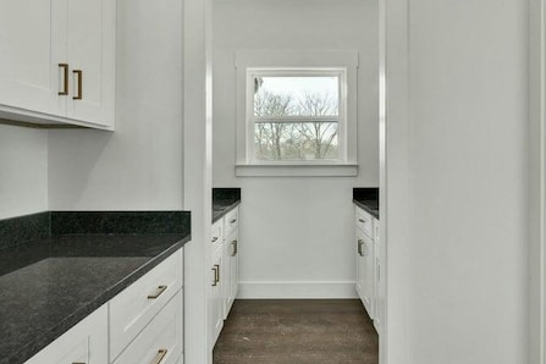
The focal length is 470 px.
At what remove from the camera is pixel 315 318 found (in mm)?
3571

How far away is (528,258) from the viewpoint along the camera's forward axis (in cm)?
207

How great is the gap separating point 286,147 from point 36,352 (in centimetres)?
341

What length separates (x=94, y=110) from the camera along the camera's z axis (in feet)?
6.01

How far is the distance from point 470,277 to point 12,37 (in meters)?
1.96

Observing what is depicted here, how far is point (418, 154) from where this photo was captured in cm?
206

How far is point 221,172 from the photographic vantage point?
411 cm

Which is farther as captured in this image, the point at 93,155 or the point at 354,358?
the point at 354,358

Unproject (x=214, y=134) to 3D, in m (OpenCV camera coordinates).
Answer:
(-0.51, -0.42, 4.11)

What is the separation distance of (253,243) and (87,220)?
7.02 feet

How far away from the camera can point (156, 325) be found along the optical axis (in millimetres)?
1699

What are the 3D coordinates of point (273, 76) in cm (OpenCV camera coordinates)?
(0, -95, 415)

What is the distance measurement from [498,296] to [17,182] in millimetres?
2113

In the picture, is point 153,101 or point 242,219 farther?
point 242,219

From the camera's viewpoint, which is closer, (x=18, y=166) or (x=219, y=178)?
(x=18, y=166)

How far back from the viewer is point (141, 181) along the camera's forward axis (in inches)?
82.5

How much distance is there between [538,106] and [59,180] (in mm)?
2127

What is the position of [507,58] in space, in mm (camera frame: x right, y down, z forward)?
(1057, -559, 2036)

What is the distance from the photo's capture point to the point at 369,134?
4071 mm

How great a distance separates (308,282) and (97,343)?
301 centimetres

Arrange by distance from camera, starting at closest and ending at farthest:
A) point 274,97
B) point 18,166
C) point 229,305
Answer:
point 18,166, point 229,305, point 274,97

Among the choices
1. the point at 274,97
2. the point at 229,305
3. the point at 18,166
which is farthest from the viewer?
the point at 274,97

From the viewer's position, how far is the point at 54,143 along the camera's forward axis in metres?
2.10
